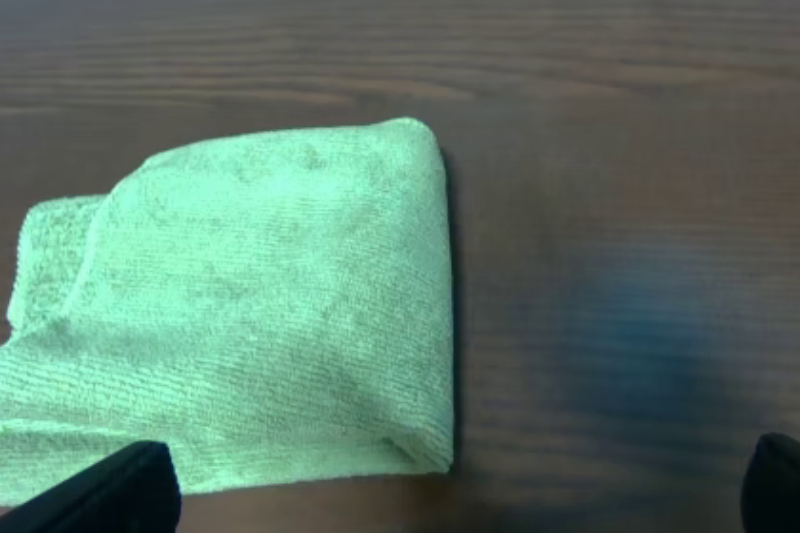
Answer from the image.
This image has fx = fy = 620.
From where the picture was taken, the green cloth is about 19.1 centimetres away.
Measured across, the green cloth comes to 14.6 centimetres.
